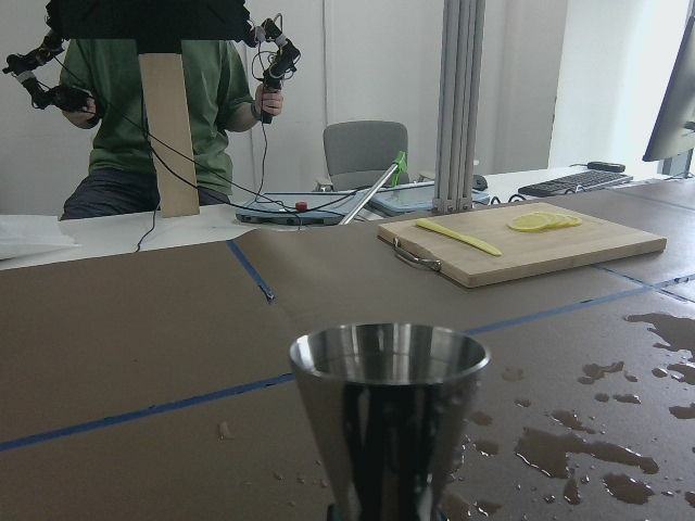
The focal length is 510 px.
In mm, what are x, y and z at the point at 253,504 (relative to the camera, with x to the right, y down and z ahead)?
(-54, 138, 289)

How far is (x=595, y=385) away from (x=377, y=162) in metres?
2.19

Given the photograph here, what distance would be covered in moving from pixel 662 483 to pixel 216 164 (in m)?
1.54

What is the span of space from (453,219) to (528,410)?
46.0 centimetres

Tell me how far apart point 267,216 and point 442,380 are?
42.44 inches

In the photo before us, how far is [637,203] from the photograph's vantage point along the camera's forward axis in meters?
0.94

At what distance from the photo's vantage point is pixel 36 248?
3.334 ft

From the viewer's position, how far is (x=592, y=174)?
66.09 inches

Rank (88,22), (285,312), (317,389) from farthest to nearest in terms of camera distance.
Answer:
1. (88,22)
2. (285,312)
3. (317,389)

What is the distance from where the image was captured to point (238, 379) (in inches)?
16.13

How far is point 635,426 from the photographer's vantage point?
0.35 meters

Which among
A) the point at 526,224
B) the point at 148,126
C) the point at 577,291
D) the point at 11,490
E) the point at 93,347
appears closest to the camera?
the point at 11,490

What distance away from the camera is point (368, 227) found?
2.669ft

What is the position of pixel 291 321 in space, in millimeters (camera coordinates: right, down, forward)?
(-57, 59, 507)

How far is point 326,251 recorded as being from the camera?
2.318ft

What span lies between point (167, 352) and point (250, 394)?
4.28 inches

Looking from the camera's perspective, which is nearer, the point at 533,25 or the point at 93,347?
the point at 93,347

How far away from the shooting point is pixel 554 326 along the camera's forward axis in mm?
487

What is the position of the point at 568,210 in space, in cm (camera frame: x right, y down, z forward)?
(36.3, -8.8, 83.2)

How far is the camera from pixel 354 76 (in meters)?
2.71

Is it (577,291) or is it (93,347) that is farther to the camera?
(577,291)

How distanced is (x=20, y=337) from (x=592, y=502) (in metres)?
0.50

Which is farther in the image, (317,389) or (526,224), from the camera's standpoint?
(526,224)
